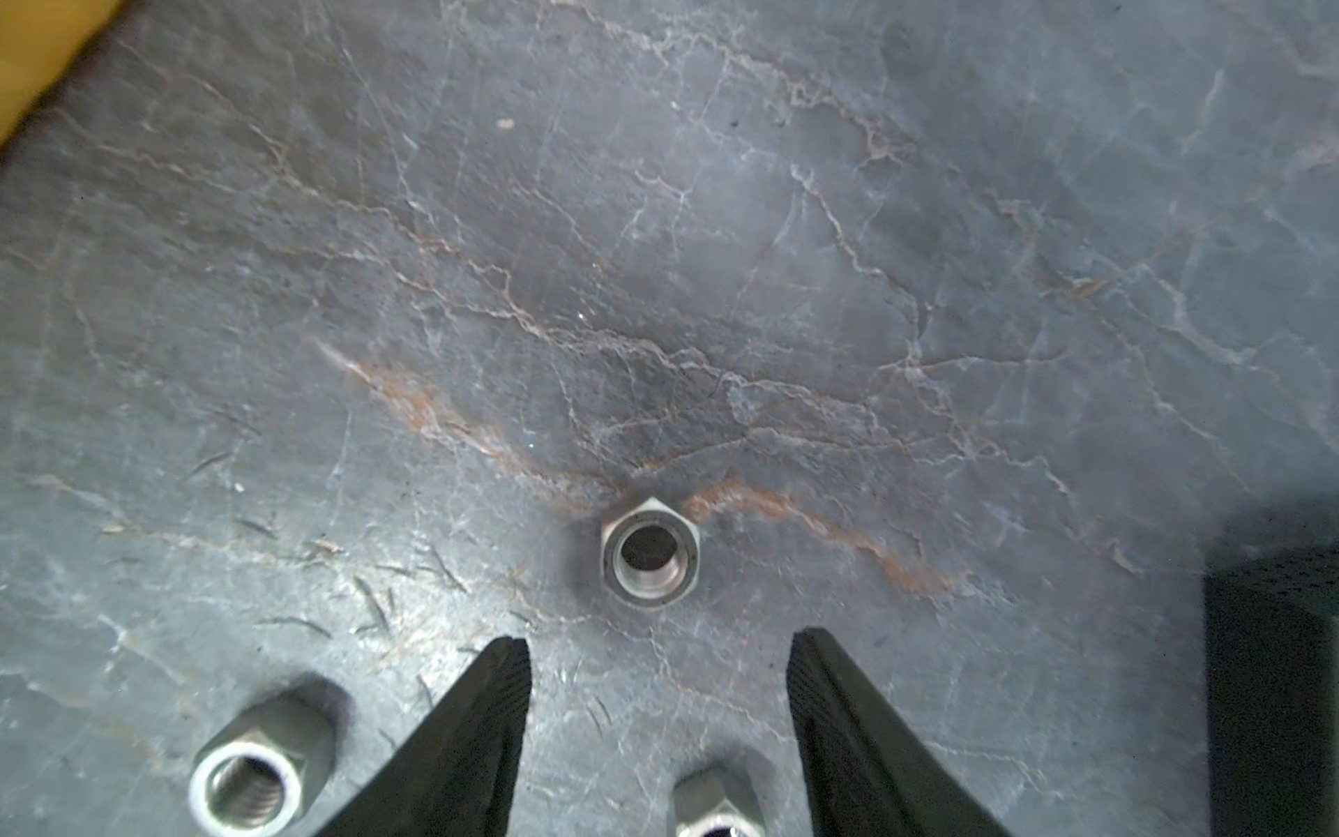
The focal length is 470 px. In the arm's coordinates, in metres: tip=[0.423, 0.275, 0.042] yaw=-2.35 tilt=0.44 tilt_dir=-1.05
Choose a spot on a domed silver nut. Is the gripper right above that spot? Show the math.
Domed silver nut: pixel (648, 542)
Spot straight below the gripper: (649, 611)
Gap right in the image ≈ 0.000 m
Gap up in the image ≈ 0.017 m
Image right, in the arm's axes = (cos(yaw), sin(yaw)) = (cos(-2.35), sin(-2.35)) = (-0.703, -0.711)
Image up, in the arm's axes = (-sin(yaw), cos(yaw)) = (0.711, -0.703)
Move = gap right * image right + gap up * image up = 0.000 * (-0.703, -0.711) + 0.017 * (0.711, -0.703) = (0.012, -0.012) m
New position = tip + move = (0.423, 0.275) + (0.012, -0.012) = (0.435, 0.263) m
Distance to move = sqrt(0.012^2 + (-0.012)^2) = 0.017 m
Lined up (within 0.02 m)? 0.017 < 0.02, so yes
